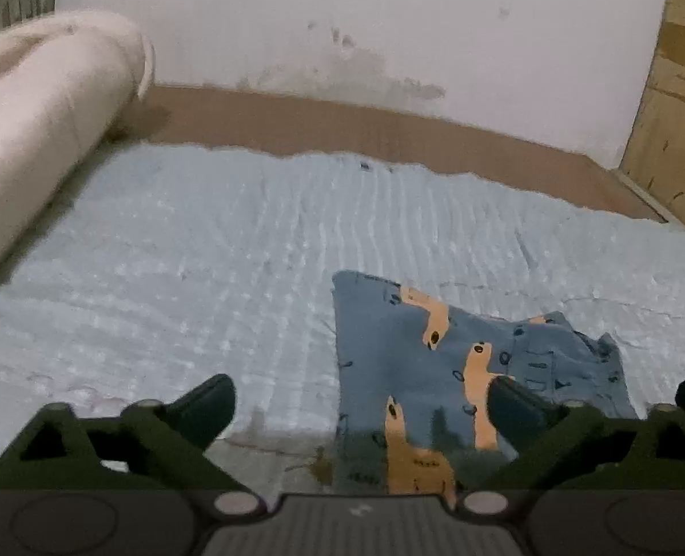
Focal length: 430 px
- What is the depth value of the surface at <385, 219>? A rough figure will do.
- Seen from the camera, the surface at <385, 219> lies at a depth of 50cm.
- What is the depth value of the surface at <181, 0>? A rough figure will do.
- Seen from the camera, the surface at <181, 0> lies at a depth of 116cm.
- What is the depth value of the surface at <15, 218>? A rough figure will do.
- Seen from the camera, the surface at <15, 218> lies at a depth of 34cm.
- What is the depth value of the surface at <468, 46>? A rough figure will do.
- Seen from the camera, the surface at <468, 46> lies at a depth of 120cm.
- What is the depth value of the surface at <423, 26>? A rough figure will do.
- Seen from the camera, the surface at <423, 26> lies at a depth of 118cm.
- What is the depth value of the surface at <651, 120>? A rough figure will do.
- Seen from the camera, the surface at <651, 120> lies at a depth of 113cm.
